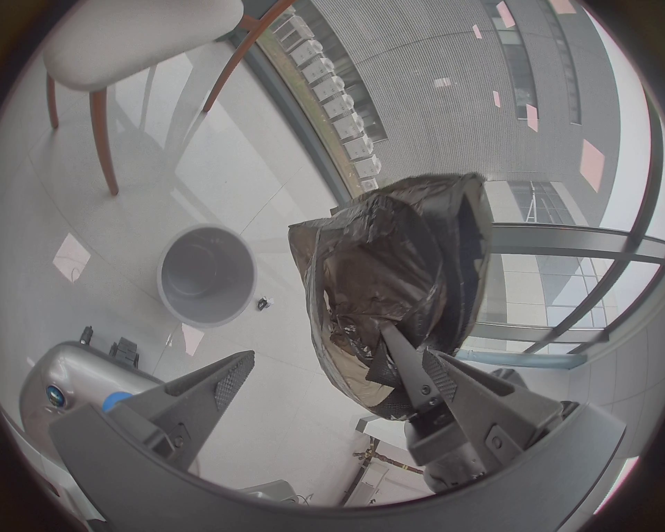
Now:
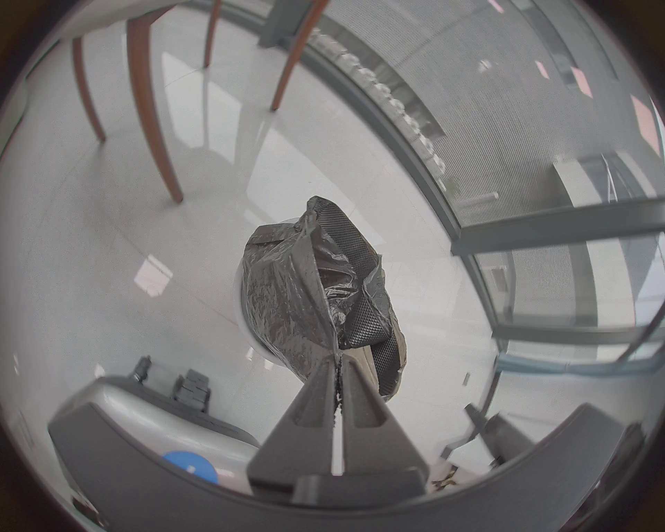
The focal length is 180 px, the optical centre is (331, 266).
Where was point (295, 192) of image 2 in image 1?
[211, 190]
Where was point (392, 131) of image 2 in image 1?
[314, 138]
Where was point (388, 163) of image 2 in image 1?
[303, 166]
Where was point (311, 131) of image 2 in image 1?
[235, 133]
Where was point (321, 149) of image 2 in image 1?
[241, 151]
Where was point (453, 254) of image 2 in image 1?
hidden
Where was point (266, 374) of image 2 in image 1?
[182, 342]
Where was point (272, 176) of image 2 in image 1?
[193, 174]
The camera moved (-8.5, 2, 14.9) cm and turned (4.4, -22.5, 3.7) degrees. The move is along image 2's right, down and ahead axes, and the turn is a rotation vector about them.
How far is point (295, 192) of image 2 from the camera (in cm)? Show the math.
In image 1: (211, 190)
Lens distortion: too large to triangulate
Estimated depth ~ 48.0 cm
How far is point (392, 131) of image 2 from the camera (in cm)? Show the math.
In image 1: (314, 138)
Lens distortion: too large to triangulate
Estimated depth ~ 66.5 cm
